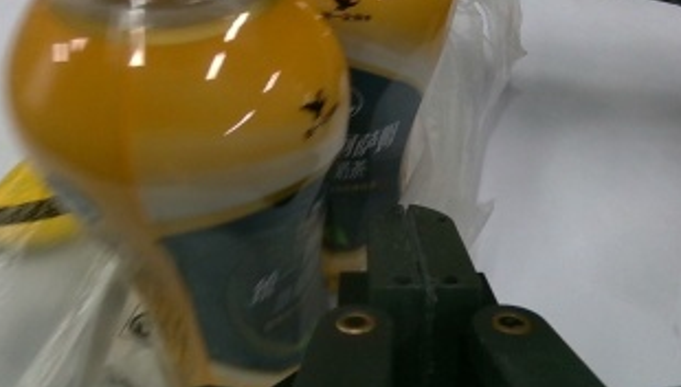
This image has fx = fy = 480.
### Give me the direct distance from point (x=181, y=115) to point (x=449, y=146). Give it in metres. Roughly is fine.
0.21 metres

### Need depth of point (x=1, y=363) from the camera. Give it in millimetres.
175 millimetres

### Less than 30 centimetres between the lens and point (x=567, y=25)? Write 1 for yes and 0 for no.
0

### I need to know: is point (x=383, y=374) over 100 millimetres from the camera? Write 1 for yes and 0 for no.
0

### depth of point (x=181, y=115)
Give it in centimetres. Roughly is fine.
8 centimetres

